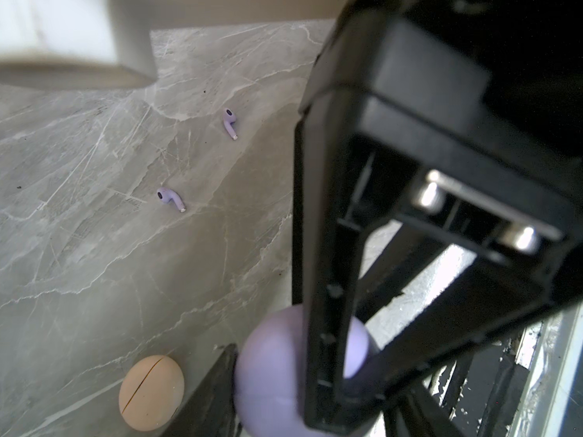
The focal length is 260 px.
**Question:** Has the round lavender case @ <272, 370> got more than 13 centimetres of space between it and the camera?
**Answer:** No

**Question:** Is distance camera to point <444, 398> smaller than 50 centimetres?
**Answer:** Yes

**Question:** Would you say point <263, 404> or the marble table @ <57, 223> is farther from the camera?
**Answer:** marble table @ <57, 223>

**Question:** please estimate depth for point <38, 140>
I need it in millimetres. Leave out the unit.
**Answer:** 326

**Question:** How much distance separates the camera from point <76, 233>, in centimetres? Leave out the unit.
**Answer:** 28.8

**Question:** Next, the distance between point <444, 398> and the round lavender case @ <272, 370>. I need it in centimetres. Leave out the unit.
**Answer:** 20.2

